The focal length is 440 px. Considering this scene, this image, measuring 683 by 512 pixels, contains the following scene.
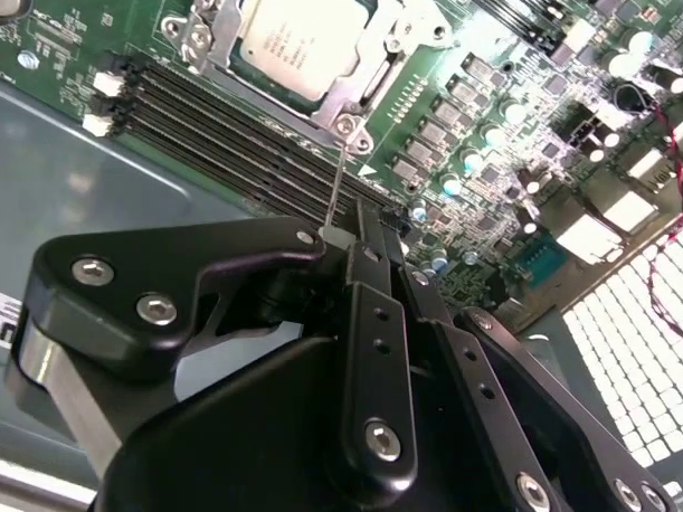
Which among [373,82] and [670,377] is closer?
[670,377]

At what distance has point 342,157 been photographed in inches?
8.06

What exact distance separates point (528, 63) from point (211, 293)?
16.1 cm

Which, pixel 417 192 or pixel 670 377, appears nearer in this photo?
pixel 670 377

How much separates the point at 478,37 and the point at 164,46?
13.0 centimetres

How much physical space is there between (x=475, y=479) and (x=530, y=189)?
158 mm

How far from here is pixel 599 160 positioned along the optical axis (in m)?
0.20

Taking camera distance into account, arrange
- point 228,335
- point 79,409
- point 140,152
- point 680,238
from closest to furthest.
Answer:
point 79,409 < point 228,335 < point 680,238 < point 140,152

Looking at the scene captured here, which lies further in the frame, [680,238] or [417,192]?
[417,192]

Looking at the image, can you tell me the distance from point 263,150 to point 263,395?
0.16 metres

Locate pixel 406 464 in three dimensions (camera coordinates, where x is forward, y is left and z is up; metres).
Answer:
(0.062, -0.009, -0.029)

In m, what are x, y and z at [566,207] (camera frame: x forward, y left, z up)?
(0.201, -0.102, 0.022)

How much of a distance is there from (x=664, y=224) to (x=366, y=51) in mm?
139

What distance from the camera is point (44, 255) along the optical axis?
0.226ft

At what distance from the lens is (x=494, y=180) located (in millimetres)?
209

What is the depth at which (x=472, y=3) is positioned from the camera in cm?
16.8

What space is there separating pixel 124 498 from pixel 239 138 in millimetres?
176

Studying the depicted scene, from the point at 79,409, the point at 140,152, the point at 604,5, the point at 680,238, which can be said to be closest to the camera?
the point at 79,409

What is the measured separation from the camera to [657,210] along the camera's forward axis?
0.18m

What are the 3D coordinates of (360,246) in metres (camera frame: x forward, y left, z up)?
(0.122, -0.005, 0.003)

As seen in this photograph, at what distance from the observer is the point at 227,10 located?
169 mm

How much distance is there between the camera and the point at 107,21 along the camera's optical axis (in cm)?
18.0

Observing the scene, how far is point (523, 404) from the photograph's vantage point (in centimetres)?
10.0
